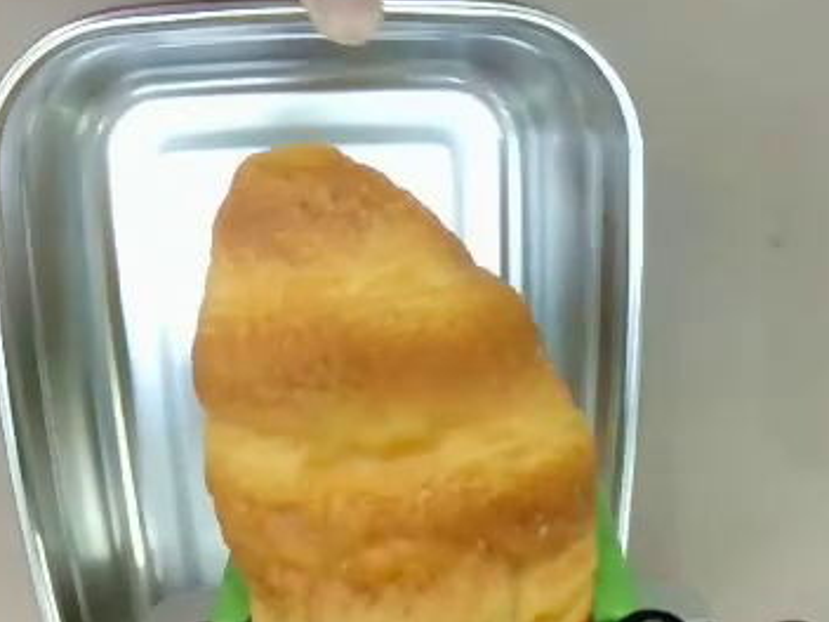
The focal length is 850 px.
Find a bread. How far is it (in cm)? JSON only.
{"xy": [399, 472], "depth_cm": 9.8}
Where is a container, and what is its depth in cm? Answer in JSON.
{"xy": [55, 406], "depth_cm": 16.9}
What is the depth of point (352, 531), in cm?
9.6
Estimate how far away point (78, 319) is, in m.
0.19
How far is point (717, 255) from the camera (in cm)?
22.6
